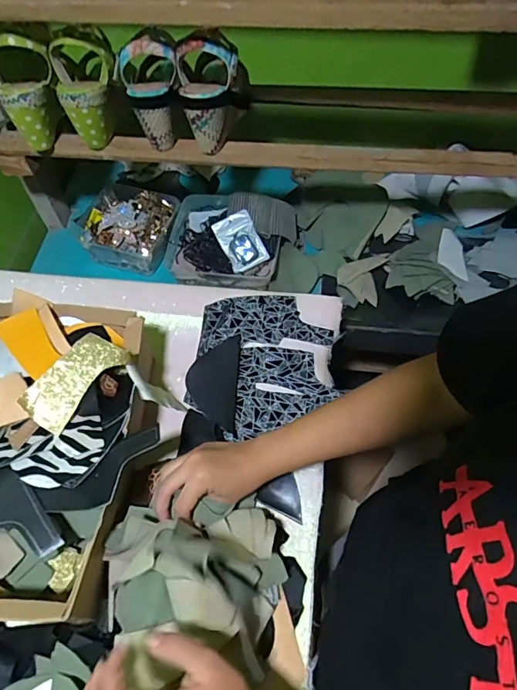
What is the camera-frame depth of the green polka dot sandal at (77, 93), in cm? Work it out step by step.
Opposite edges: (77, 38), (97, 151)
Actual size across the line of sight ~ 16.0 cm
Size in the image = sqrt((97 - 77)**2 + (151 - 38)**2) = 115 px
Focal length ~ 460 px
Distance from the camera = focal length * actual size / size in the image = 460 * 16.0 / 115 = 64.0 cm
